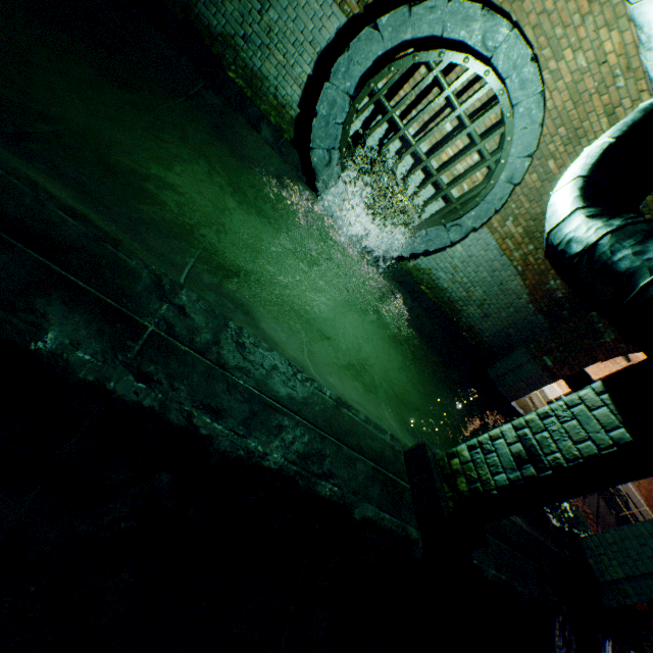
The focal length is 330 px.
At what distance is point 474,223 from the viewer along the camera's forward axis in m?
5.85

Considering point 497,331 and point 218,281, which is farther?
point 497,331

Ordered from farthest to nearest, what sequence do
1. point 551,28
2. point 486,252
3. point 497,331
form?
point 497,331 → point 486,252 → point 551,28

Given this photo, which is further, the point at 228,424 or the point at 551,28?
the point at 551,28

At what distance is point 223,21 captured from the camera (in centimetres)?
446

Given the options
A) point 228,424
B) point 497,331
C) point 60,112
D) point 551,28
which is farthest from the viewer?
point 497,331

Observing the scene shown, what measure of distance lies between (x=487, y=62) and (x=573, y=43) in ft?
3.20

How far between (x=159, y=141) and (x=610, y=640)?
8.14m

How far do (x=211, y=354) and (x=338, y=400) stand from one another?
1088mm

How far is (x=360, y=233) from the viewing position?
5965 mm

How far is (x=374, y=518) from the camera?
2.05 meters

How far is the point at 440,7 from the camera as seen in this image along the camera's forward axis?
4066 mm

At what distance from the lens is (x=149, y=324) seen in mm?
1606

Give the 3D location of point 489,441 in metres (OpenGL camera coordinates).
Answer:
(1.22, -0.86, -2.44)

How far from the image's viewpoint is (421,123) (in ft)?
16.9

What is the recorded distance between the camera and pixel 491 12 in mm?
4020

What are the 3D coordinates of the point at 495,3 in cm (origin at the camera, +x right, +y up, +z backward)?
(211, 404, -409)

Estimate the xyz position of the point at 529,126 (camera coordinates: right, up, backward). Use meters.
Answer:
(2.97, 2.94, -4.79)

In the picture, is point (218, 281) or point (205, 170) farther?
point (205, 170)

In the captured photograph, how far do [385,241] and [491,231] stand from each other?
206 centimetres

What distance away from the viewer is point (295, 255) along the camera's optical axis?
15.6 feet

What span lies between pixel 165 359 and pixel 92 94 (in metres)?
3.32

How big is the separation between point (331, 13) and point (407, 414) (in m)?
5.43
